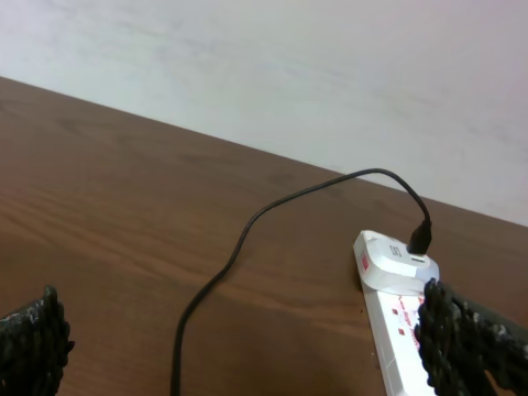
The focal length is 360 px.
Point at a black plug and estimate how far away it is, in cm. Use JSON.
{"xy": [419, 242], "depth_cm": 33.7}
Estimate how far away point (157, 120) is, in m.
0.619
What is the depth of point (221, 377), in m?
0.253
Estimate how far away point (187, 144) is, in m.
0.566
